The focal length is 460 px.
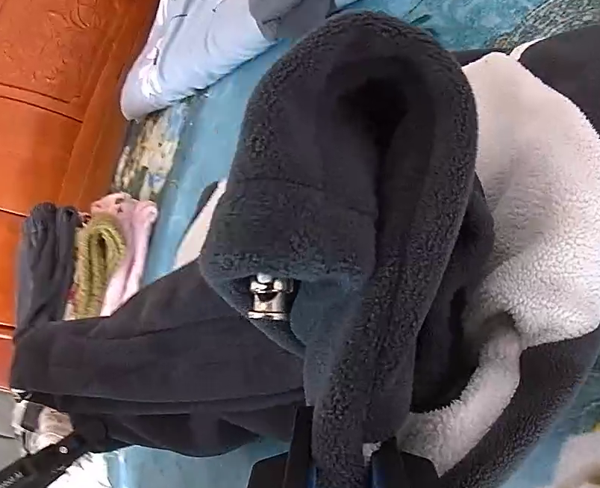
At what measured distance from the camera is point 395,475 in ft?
0.274

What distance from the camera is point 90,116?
1.069 m

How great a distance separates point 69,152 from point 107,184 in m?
0.136

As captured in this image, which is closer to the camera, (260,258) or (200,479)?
(260,258)

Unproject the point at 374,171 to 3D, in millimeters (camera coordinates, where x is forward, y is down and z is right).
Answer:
(92, -15, 15)

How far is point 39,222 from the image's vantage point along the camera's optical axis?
634 mm

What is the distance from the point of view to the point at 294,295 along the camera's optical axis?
102 mm

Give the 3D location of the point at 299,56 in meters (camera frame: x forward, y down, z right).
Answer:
(0.087, -0.038, -0.001)

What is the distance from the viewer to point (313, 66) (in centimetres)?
8.7

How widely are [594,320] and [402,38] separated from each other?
0.282ft

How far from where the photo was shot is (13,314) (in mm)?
958

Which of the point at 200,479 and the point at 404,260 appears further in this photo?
the point at 200,479

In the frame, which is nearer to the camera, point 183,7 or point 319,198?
point 319,198

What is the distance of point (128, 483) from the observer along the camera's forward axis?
1.890ft

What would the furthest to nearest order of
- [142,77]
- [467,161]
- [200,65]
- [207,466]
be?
1. [142,77]
2. [200,65]
3. [207,466]
4. [467,161]

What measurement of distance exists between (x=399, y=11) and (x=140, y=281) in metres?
0.542

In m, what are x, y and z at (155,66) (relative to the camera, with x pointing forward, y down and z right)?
(0.727, -0.310, -0.251)

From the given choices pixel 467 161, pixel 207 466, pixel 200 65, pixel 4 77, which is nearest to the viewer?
pixel 467 161

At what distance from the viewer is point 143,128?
0.960 meters

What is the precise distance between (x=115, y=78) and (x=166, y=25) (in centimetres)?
32.3

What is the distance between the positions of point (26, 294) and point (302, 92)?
26.90 inches

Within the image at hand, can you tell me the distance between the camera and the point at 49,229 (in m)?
0.639
